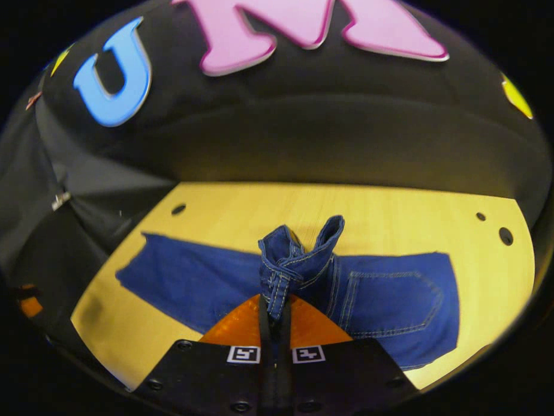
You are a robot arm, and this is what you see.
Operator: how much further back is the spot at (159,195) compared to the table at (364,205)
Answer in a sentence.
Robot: That's about 19.4 cm.
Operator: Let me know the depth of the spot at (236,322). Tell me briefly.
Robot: Estimated at 9.7 cm.
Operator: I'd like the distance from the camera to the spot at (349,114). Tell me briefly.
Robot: About 26.3 cm from the camera.
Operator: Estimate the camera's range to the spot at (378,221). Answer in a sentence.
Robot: I'd say 39.6 cm.
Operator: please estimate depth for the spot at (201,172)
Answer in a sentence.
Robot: It's about 50.8 cm away.
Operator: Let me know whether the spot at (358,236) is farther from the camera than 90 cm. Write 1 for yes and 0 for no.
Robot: 0
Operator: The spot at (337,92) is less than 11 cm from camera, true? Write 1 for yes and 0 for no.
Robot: 0
